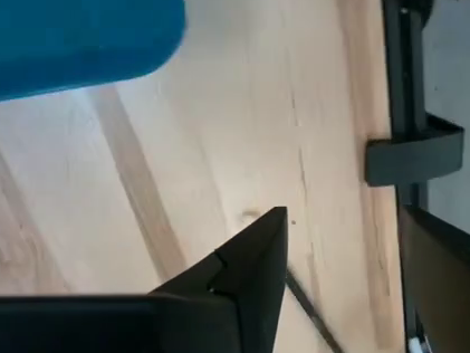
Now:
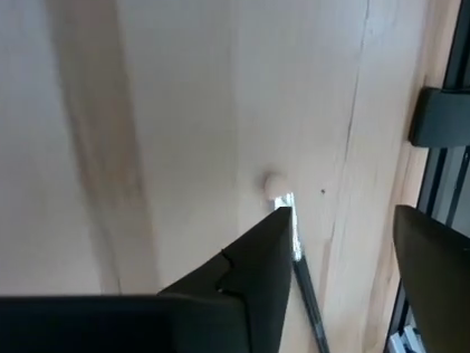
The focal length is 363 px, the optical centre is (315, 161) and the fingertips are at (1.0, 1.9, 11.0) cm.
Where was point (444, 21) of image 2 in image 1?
[372, 92]
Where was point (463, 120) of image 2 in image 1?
[425, 158]
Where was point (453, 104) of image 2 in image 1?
[408, 149]
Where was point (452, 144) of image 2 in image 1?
[421, 179]
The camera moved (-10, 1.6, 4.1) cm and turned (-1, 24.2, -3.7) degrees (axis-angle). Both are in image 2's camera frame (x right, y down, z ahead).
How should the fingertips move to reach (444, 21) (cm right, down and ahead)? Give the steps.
Match in image 1: (372, 92)
Lens distortion: small
Corrected for the turn = (372, 92) rotated by (1, -24.2, 3.7) degrees = (221, 83)
Parallax in x = 221 - 444 = -223 px
Pixels from centre = 221 - 315 = -94 px
Depth = (focal length · move right - pixels from centre · move ahead) / parallax = (363 · (-10) - (-94) · 4.1) / (-223) = (-3630 - (-385.4)) / (-223) = -3244.6 / (-223) = 14.5 cm
Right of the camera = (x - centre x) · depth / focal length = (444 - 315) · 14.5 / 363 = 5.2 cm
Down from the camera = (y - centre y) · depth / focal length = (21 - 161) · 14.5 / 363 = -5.6 cm
Offset = (right, down, depth) - fingertips = (5.2, -5.6, 14.5) - (1.0, 1.9, 11.0) = (4.2, -7.5, 3.5) cm
Between the fingers? no
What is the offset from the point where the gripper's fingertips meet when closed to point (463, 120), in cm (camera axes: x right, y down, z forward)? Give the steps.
Match in image 1: (425, 158)
Lens distortion: small
Corrected for the turn = (425, 158) rotated by (1, -24.2, 3.7) degrees = (269, 154)
Parallax in x = 269 - 463 = -194 px
Pixels from centre = 269 - 315 = -46 px
Depth = (focal length · move right - pixels from centre · move ahead) / parallax = (363 · (-10) - (-46) · 4.1) / (-194) = (-3630 - (-188.6)) / (-194) = -3441.4 / (-194) = 17.7 cm
Right of the camera = (x - centre x) · depth / focal length = (463 - 315) · 17.7 / 363 = 7.2 cm
Down from the camera = (y - centre y) · depth / focal length = (120 - 161) · 17.7 / 363 = -2.0 cm
Offset = (right, down, depth) - fingertips = (7.2, -2.0, 17.7) - (1.0, 1.9, 11.0) = (6.2, -3.9, 6.7) cm
Between the fingers? no
